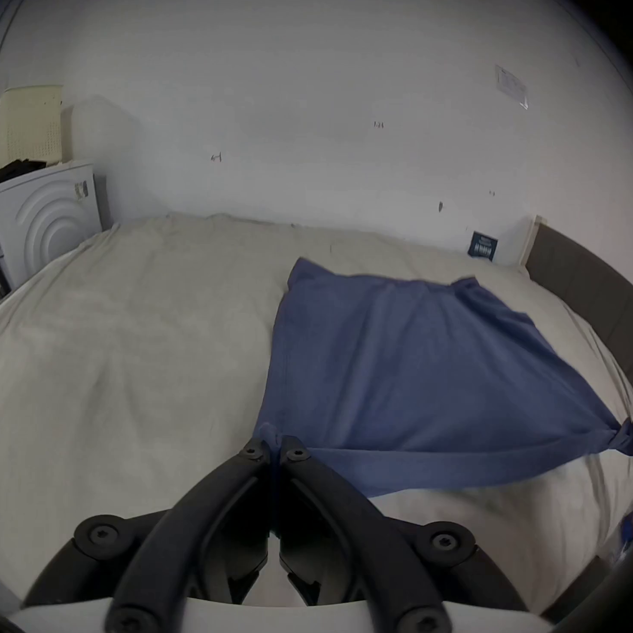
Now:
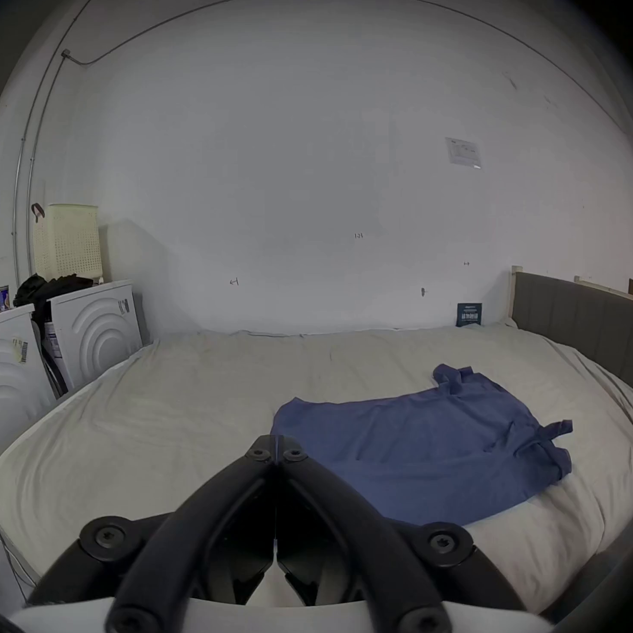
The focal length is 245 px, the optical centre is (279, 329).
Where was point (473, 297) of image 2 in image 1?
[491, 231]
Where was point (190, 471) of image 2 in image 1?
[117, 400]
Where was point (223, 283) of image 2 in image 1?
[203, 159]
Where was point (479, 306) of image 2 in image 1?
[494, 242]
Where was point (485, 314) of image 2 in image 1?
[498, 252]
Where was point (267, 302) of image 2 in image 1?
[255, 183]
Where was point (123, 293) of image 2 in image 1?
[82, 174]
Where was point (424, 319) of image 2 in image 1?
[434, 237]
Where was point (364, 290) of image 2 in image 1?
[374, 186]
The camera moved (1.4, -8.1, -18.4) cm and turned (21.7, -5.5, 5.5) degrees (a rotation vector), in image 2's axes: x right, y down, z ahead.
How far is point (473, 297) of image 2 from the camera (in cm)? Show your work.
Match in image 1: (491, 231)
Lens distortion: too large to triangulate
Depth: about 106.0 cm
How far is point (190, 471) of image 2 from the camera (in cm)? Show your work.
Match in image 1: (117, 400)
Lens distortion: too large to triangulate
Depth: about 38.0 cm
